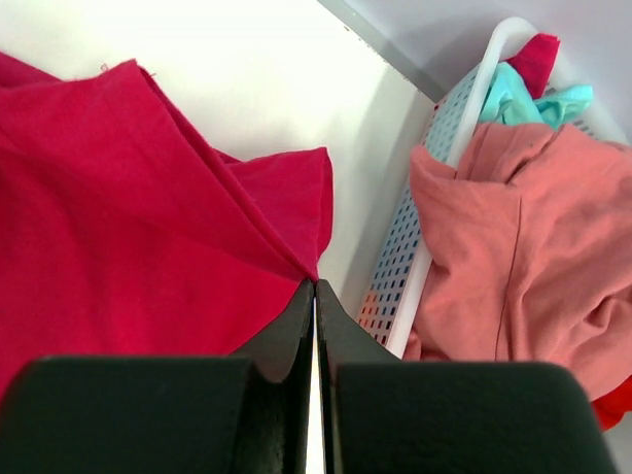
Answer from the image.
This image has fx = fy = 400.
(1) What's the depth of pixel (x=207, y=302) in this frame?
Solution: 251 mm
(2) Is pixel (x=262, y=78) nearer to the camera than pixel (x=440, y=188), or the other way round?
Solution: pixel (x=440, y=188)
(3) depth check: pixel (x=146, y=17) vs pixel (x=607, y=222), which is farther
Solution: pixel (x=146, y=17)
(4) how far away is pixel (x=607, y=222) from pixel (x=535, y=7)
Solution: 194 mm
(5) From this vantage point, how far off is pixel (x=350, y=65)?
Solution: 368 mm
